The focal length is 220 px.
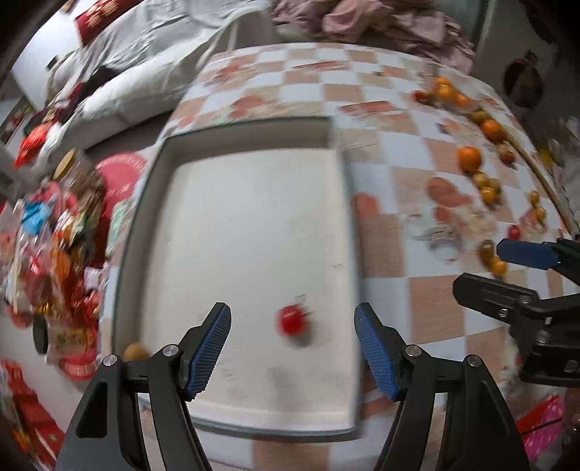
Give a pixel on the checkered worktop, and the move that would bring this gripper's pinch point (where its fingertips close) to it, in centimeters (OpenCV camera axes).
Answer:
[428, 301], offset (12.4, 1.4, 4.2)

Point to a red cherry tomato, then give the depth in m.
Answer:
[292,321], 0.156 m

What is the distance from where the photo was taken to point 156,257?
0.667 feet

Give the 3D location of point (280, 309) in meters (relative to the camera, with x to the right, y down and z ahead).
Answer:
(-0.010, 0.051, 0.176)

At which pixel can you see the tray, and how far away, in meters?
(254, 225), 0.207 meters

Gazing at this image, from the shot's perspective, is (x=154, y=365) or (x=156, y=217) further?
(x=156, y=217)

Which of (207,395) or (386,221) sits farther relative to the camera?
(386,221)

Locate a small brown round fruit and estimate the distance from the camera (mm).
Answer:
[135,350], 152 mm

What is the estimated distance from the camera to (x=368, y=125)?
0.25 meters

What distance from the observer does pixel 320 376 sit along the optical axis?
0.509 ft

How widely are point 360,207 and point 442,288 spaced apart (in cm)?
11.3

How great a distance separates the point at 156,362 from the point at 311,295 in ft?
0.44

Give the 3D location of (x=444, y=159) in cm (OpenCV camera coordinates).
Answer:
(20.0, -11.5, 22.7)

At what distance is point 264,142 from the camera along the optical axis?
9.69 inches

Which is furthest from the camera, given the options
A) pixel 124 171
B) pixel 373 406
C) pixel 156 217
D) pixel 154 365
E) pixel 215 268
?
pixel 124 171

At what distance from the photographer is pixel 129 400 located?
5.3 cm

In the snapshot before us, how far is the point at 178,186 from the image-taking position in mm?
236

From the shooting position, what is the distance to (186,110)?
0.994ft

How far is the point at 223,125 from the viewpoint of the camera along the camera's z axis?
22.5 cm

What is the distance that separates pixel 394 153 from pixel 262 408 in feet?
0.98

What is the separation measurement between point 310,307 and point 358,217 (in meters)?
0.10
